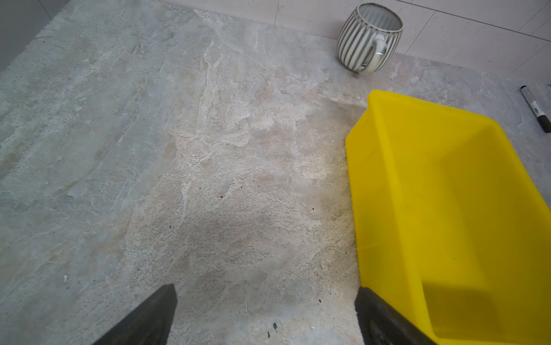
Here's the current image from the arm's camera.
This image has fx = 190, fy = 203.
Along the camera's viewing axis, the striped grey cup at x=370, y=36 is 30 centimeters out.
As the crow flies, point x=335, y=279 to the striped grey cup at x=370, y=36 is 33 centimeters.
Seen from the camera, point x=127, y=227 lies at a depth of 18 centimeters.
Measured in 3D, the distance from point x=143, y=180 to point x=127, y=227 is 5 centimeters.
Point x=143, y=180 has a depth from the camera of 21 centimeters.
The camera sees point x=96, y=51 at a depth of 27 centimeters.
